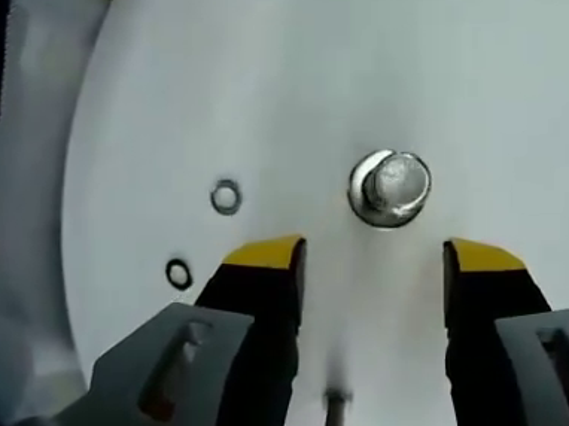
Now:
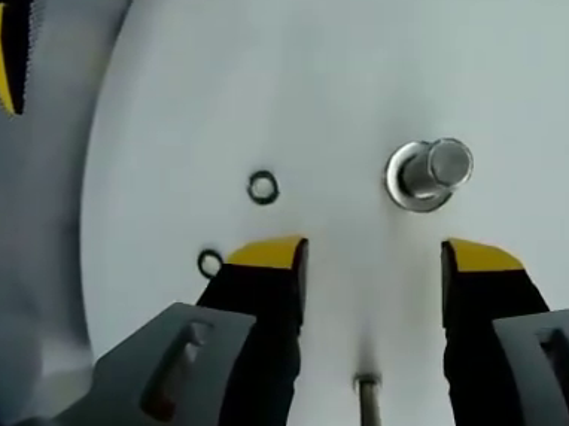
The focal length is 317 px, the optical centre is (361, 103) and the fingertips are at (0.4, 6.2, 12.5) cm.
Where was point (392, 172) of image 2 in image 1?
[357, 183]
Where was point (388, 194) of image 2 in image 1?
[351, 207]
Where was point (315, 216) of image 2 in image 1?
[280, 227]
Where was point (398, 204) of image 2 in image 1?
[363, 219]
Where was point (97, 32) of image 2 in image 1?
[76, 38]
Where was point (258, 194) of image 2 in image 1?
[222, 204]
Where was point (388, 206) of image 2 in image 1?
[353, 219]
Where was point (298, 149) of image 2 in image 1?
[268, 158]
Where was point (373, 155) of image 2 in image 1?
[341, 164]
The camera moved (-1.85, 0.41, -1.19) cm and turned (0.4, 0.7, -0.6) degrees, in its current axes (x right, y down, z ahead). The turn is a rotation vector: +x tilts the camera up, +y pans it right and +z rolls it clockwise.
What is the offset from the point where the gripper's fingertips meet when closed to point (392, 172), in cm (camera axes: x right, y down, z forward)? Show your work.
In image 1: (357, 183)
Lens distortion: small
With the camera's turn undone = (357, 183) rotated by (-0.4, -0.7, 0.6) degrees = (352, 185)
Disparity in x = 352 − 392 = -40 px
Pixels from centre = 352 − 361 = -9 px
Depth = (focal length × move right − pixels from centre × move ahead) ÷ disparity = (317 × (-1.85) − (-9) × (-1.19)) ÷ (-40) = (-586.45 − 10.71) ÷ (-40) = -597.16 ÷ (-40) = 14.9 cm
Right of the camera = (x − centre x) × depth ÷ focal length = (392 − 361) × 14.9 ÷ 317 = 1.5 cm
Down from the camera = (y − centre y) × depth ÷ focal length = (172 − 103) × 14.9 ÷ 317 = 3.2 cm
Offset = (right, down, depth) − fingertips = (1.5, 3.2, 14.9) − (0.4, 6.2, 12.5) = (1.1, -3.0, 2.4) cm
Would the fingertips close on that exact spot? no
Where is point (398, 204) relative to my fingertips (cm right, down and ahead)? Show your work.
In image 1: (363, 219)
Lens distortion: small
With the camera's turn undone = (363, 219) rotated by (-0.4, -0.7, 0.6) degrees = (358, 222)
Disparity in x = 358 − 398 = -40 px
Pixels from centre = 358 − 361 = -3 px
Depth = (focal length × move right − pixels from centre × move ahead) ÷ disparity = (317 × (-1.85) − (-3) × (-1.19)) ÷ (-40) = (-586.45 − 3.57) ÷ (-40) = -590.02 ÷ (-40) = 14.8 cm
Right of the camera ≈ 1.8 cm
Down from the camera ≈ 4.9 cm
Offset = (right, down, depth) − fingertips = (1.8, 4.9, 14.8) − (0.4, 6.2, 12.5) = (1.4, -1.3, 2.3) cm
Would the fingertips close on that exact spot? no
